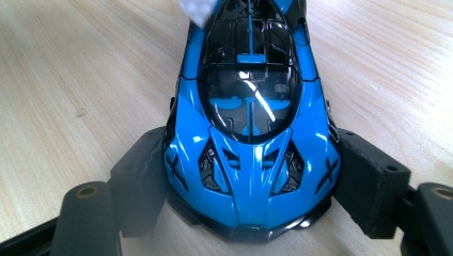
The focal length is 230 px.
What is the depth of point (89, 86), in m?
0.133
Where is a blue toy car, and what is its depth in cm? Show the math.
Location: (252, 160)
Edge pixels: (169, 120), (330, 120)
Apparent size = 330 − 169 = 161 px
True size ≈ 5.6 cm
Depth = focal length × true size / apparent size = 230 × 5.6 / 161 = 8.0 cm
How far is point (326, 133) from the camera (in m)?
0.078
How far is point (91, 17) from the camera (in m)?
0.165
